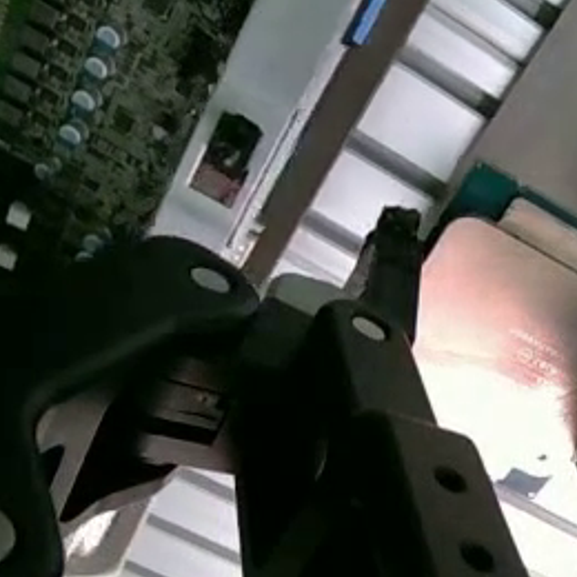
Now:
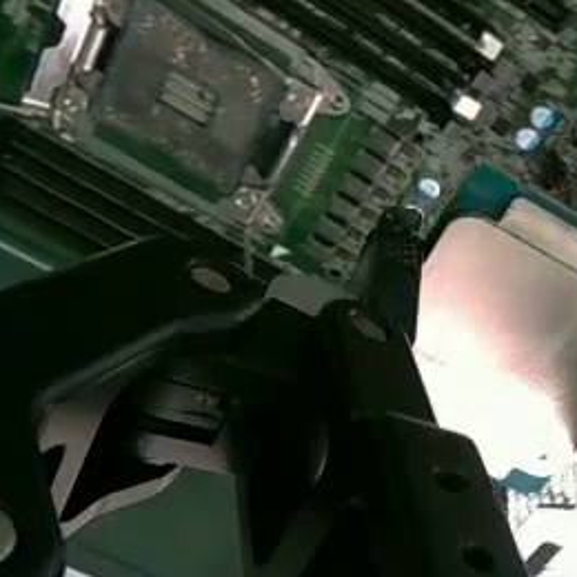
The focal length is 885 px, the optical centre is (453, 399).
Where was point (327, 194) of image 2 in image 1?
[10, 49]
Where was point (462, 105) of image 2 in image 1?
out of view
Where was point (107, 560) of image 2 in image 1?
out of view
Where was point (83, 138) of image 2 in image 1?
out of view
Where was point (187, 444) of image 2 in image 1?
on the gripper
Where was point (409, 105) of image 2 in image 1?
out of view
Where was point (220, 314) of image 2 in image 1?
on the gripper
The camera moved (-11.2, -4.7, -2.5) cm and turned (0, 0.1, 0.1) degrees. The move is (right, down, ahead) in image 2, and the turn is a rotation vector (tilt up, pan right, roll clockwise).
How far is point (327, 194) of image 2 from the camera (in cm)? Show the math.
Same point in image 1: (10, 49)
Lens distortion: too large to triangulate
Estimated depth ≈ 34.1 cm
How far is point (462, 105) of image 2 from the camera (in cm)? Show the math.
Same point in image 1: out of view, so can't triangulate
Estimated depth ≈ 30.2 cm
